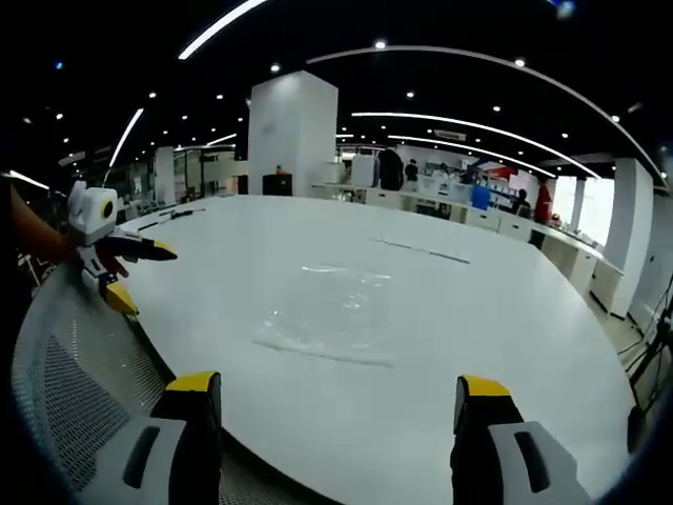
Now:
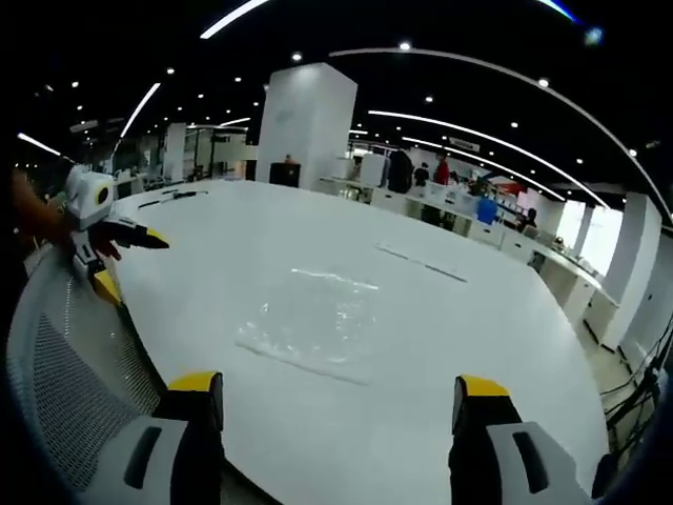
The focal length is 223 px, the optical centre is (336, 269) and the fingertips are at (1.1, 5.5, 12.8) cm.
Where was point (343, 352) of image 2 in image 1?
[360, 339]
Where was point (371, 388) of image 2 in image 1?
[393, 370]
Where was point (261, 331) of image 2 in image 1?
[280, 329]
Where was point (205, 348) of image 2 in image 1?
[223, 349]
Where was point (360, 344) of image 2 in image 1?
[376, 330]
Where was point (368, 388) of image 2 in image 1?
[390, 371]
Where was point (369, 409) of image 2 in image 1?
[395, 390]
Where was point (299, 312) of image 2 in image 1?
[313, 307]
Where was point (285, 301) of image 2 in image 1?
[297, 298]
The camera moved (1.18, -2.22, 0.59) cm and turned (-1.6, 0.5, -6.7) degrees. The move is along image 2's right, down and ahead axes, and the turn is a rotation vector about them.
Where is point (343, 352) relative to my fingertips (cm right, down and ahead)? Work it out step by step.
Match in image 1: (360, 339)
Lens distortion: too large to triangulate
Depth by eye ≈ 26.7 cm
Right of the camera ≈ 0.9 cm
Down from the camera ≈ 10.5 cm
Offset = (right, down, depth) - fingertips = (0.9, 10.5, 26.7) - (1.1, 5.5, 12.8) = (-0.2, 5.0, 13.9) cm
Between the fingers? no
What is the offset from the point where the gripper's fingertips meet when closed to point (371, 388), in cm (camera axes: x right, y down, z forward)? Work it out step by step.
Match in image 1: (393, 370)
Lens distortion: too large to triangulate
Depth by eye ≈ 22.2 cm
Right of the camera ≈ 3.9 cm
Down from the camera ≈ 13.4 cm
Offset = (right, down, depth) - fingertips = (3.9, 13.4, 22.2) - (1.1, 5.5, 12.8) = (2.8, 7.9, 9.4) cm
Between the fingers? no
